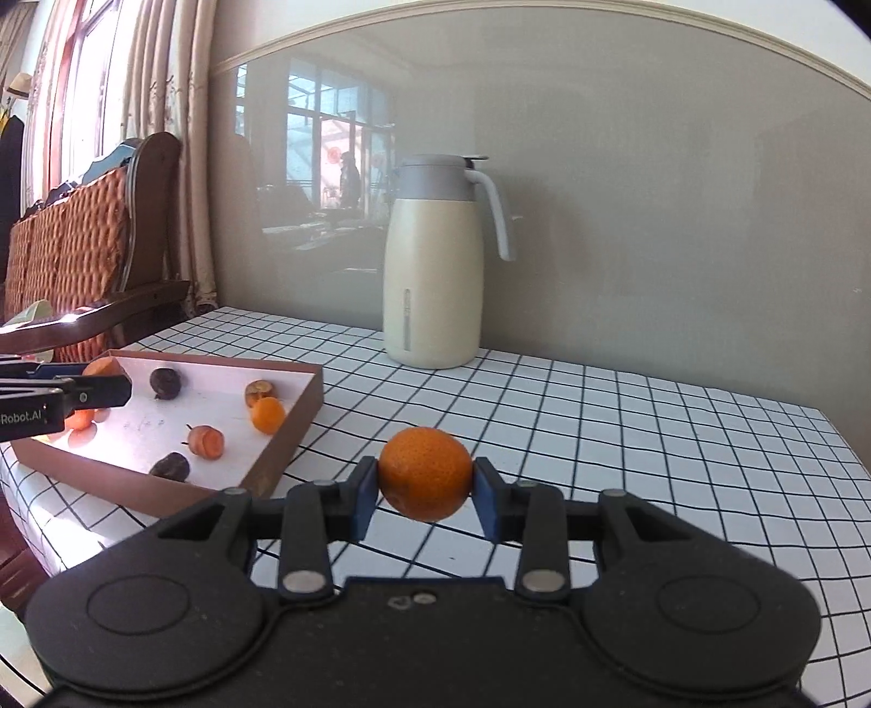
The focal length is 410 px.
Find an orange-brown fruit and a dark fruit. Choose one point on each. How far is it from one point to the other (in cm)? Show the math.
Orange-brown fruit: pixel (424, 470), depth ≈ 11.9 cm
Dark fruit: pixel (173, 468), depth ≈ 27.3 cm
Offset in the image plane ≈ 20.6 cm
Depth offset = 27.3 − 11.9 = 15.4 cm
Total distance = √(offset in the image plane² + depth offset²) = √(20.6² + 15.4²) = 25.7 cm
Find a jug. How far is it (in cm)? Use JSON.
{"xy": [434, 254], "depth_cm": 47.1}
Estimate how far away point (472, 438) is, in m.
0.39
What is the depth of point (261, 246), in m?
0.74
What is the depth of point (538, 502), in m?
0.09
